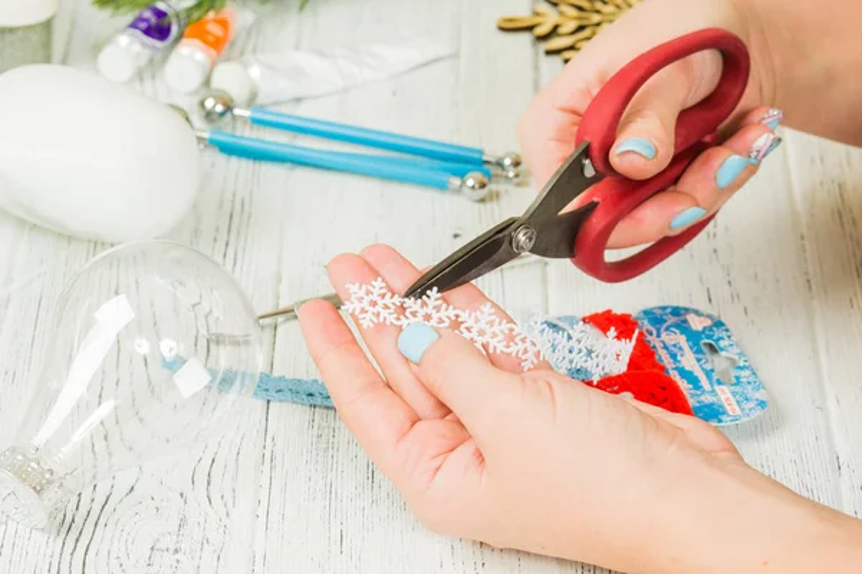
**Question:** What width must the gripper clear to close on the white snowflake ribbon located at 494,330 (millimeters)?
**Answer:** approximately 18 millimeters

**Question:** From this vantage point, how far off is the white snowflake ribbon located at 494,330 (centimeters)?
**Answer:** approximately 63.1 centimeters

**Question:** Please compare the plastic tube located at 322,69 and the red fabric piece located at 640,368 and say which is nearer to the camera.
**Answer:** the red fabric piece

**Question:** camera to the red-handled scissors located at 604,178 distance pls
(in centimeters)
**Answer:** approximately 62.9 centimeters

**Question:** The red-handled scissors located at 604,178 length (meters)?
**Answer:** approximately 0.157 meters

